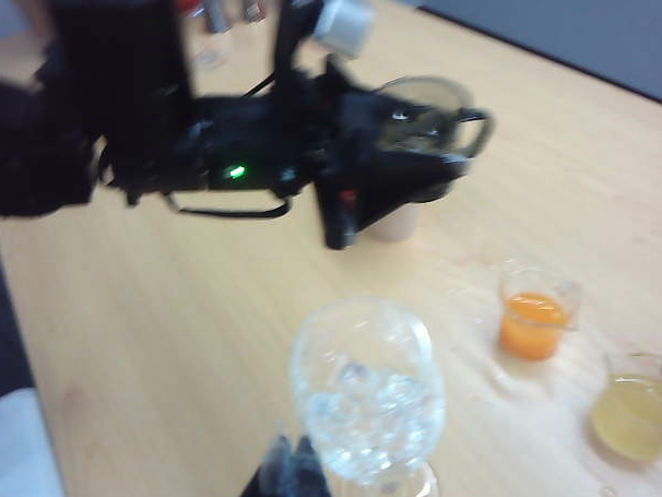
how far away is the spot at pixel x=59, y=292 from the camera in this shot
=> 566 millimeters
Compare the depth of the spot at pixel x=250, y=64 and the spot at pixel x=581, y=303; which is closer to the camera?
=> the spot at pixel x=581, y=303
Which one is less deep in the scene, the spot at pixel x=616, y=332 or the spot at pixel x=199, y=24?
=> the spot at pixel x=616, y=332
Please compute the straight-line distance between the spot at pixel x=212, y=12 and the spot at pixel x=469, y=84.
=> 537 millimeters
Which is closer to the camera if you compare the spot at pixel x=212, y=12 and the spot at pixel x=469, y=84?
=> the spot at pixel x=469, y=84
